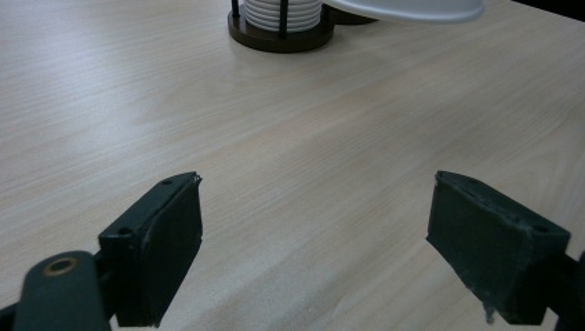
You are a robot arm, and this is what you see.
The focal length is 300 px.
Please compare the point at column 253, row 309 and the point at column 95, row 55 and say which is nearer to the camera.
The point at column 253, row 309
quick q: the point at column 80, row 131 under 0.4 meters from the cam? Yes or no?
Yes
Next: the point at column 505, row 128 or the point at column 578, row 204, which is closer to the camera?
The point at column 578, row 204
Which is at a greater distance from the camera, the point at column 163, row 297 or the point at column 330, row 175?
The point at column 330, row 175
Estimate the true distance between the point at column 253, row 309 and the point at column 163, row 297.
About 0.051 meters
